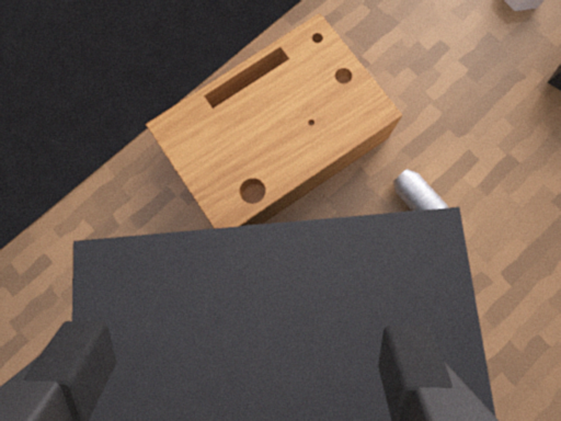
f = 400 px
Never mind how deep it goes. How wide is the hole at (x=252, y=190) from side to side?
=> About 1.7 cm.
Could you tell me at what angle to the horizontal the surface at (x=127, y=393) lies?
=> About 0°.
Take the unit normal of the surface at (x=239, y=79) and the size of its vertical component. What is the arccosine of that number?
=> About 89°.
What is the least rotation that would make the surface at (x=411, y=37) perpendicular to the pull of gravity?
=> About 0°.
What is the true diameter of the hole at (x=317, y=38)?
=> About 0.8 cm.
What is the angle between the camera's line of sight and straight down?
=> About 11°.
